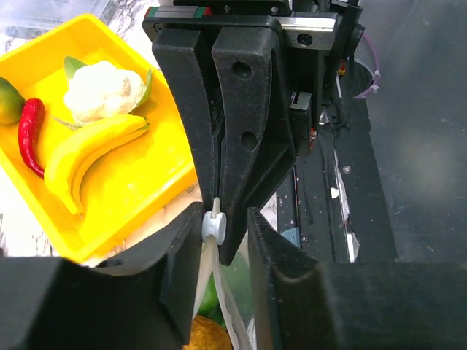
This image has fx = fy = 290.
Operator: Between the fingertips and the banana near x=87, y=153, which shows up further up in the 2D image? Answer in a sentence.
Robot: The banana near x=87, y=153 is further up in the 2D image.
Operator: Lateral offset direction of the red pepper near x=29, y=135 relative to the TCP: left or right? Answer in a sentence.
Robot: To reach the red pepper near x=29, y=135, the hand has to go left.
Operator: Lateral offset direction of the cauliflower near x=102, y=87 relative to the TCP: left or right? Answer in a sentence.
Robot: To reach the cauliflower near x=102, y=87, the hand has to go left.
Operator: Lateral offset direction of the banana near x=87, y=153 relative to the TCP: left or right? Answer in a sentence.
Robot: To reach the banana near x=87, y=153, the hand has to go left.
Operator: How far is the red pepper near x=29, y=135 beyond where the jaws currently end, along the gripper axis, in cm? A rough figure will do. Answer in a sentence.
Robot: The axial distance from the jaws to the red pepper near x=29, y=135 is 24 cm.
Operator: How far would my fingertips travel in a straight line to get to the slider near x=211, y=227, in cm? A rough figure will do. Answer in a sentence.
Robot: The slider near x=211, y=227 is located 1 cm from the end effector's fingertips.
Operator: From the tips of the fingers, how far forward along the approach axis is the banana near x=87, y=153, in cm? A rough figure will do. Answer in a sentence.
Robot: Only counting the approach direction, the banana near x=87, y=153 is forward of the fingertip plane by 19 cm.
